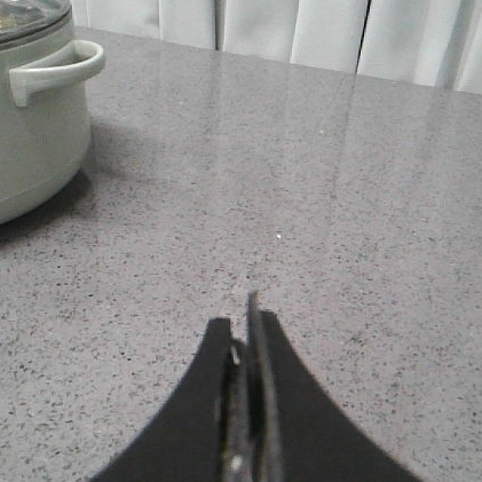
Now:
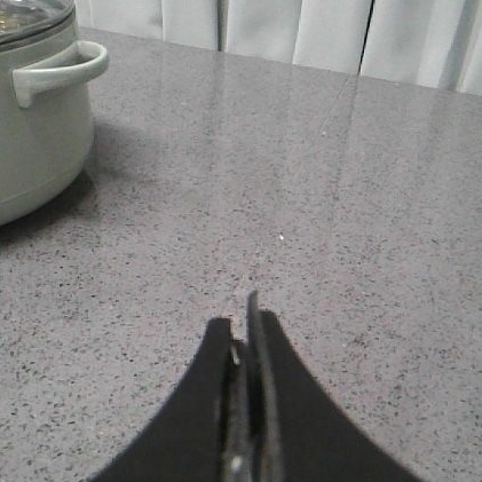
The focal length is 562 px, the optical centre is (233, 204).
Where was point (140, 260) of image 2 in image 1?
[137, 259]
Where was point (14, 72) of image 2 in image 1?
[10, 72]
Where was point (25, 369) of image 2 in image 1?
[23, 368]
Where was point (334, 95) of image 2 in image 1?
[332, 94]
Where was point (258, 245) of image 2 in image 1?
[255, 244]
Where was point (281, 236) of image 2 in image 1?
[278, 235]
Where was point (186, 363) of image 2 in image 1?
[183, 362]
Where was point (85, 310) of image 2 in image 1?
[83, 310]
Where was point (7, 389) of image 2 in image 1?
[5, 389]
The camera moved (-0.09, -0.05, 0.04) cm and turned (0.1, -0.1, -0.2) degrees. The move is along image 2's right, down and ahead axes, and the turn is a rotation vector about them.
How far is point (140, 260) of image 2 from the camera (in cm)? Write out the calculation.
Match in image 1: (137, 259)
Lens distortion: small
With the camera's turn undone = (137, 259) rotated by (-0.1, 0.1, 0.2) degrees = (138, 260)
Shift in x = 138 - 140 = -2 px, too small to triangulate
Depth ~ 38.8 cm
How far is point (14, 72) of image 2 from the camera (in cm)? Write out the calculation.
Match in image 1: (10, 72)
Lens distortion: small
With the camera's turn undone = (10, 72) rotated by (-0.1, 0.1, 0.2) degrees = (12, 72)
Shift in x = 12 - 14 = -2 px, too small to triangulate
Depth ~ 34.6 cm
